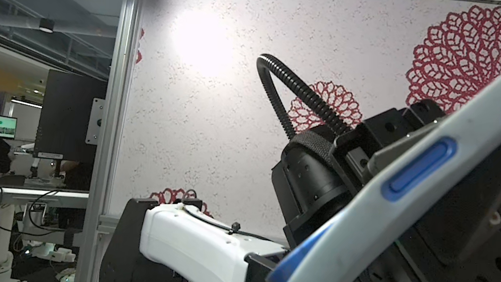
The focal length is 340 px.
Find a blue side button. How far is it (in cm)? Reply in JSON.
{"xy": [442, 149], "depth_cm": 8.6}
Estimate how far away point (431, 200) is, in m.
0.086
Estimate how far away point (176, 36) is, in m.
0.806
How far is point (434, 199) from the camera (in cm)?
8.6
